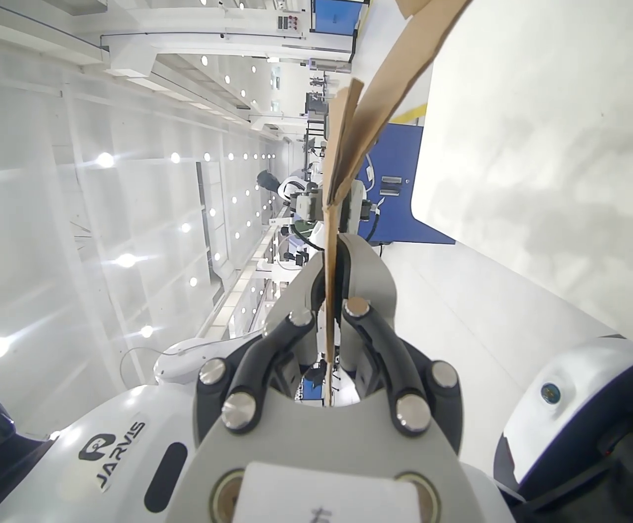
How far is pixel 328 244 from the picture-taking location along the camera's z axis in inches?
4.03

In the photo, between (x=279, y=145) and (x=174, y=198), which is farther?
(x=279, y=145)

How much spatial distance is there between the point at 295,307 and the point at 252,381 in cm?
3.5

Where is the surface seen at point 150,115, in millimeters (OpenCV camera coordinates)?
(-3364, -2624, 4285)

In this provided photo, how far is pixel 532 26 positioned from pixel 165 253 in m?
5.599

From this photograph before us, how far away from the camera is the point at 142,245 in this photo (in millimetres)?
4156

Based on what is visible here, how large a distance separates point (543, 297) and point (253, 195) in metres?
7.412

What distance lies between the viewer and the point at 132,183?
398.0cm

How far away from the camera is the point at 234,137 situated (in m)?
6.818

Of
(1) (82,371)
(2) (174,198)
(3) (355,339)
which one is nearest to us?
(3) (355,339)

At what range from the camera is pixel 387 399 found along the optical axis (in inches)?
2.43

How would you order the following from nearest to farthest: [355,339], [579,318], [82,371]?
[355,339] < [579,318] < [82,371]

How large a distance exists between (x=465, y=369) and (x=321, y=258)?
5.051 feet

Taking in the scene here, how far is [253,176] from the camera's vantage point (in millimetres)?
7303

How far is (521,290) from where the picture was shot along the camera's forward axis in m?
0.987

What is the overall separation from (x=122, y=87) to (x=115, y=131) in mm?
826

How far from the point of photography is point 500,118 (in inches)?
14.39

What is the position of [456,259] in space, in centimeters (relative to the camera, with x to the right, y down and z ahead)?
(80.1, 4.2, 146.0)

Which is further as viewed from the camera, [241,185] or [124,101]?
[241,185]

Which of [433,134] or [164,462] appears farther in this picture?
[433,134]

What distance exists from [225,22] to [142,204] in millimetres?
3540

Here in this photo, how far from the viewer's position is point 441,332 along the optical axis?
154.8 cm

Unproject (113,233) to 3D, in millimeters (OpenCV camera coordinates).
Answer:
(-3433, -305, 3621)
